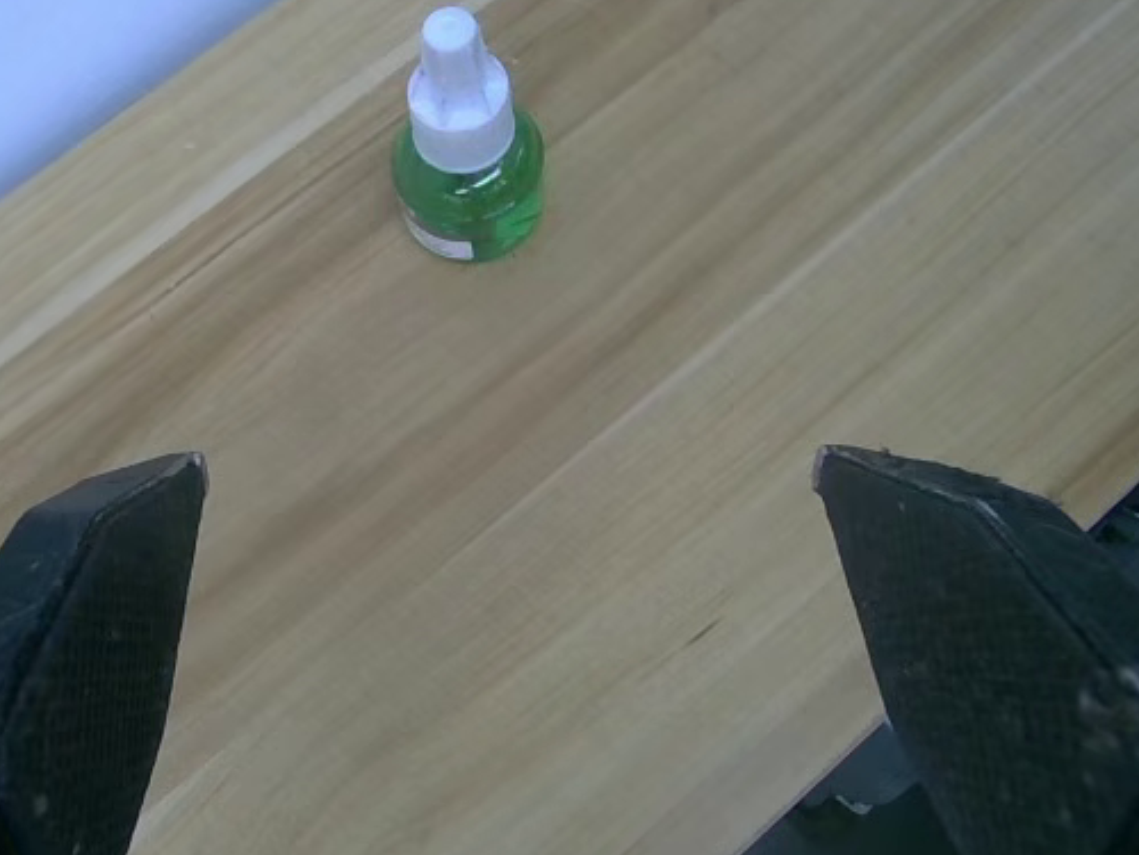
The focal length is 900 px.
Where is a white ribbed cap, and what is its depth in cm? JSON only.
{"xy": [459, 94], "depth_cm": 21.2}
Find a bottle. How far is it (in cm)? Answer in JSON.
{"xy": [470, 151], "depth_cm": 22.8}
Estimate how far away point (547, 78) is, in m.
0.289
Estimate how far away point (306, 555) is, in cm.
24.7
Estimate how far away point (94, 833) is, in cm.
6.8
